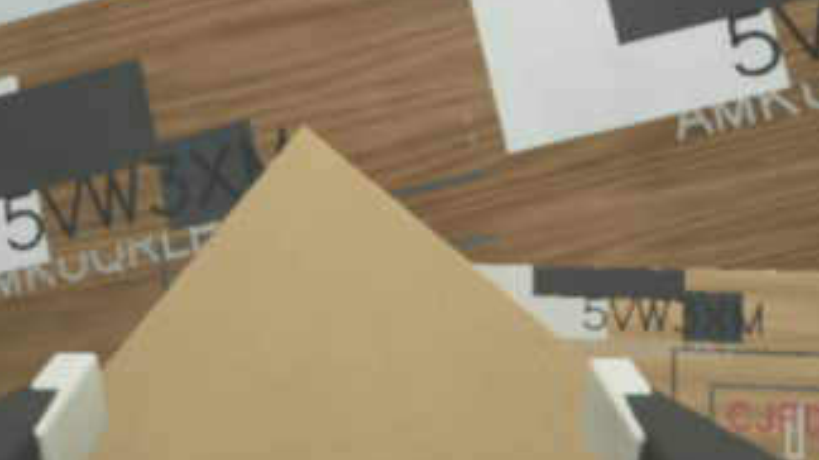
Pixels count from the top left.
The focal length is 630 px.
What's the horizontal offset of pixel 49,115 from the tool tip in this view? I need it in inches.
5.5 in left
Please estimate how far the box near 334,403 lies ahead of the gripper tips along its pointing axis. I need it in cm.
roughly 7.9 cm
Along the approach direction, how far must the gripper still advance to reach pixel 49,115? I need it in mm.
roughly 174 mm
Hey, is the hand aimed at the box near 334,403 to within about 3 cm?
no
